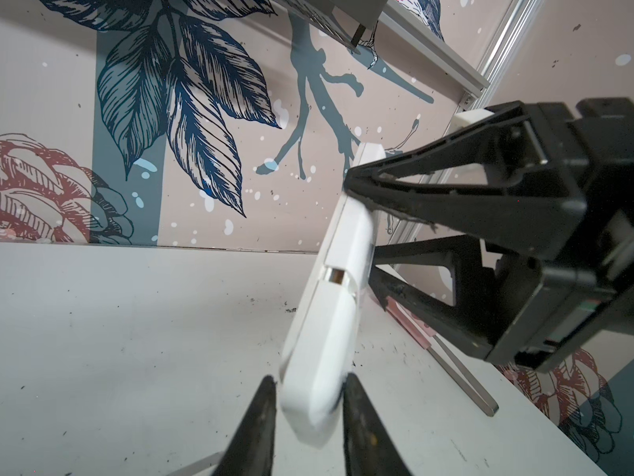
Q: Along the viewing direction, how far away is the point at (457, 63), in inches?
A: Roughly 19.3 inches
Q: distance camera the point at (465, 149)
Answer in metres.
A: Roughly 0.121 metres
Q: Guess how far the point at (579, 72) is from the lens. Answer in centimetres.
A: Roughly 46.5 centimetres
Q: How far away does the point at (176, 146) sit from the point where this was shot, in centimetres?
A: Roughly 39.0 centimetres
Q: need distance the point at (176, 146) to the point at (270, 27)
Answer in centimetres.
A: Roughly 21.1 centimetres
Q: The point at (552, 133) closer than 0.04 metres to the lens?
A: No
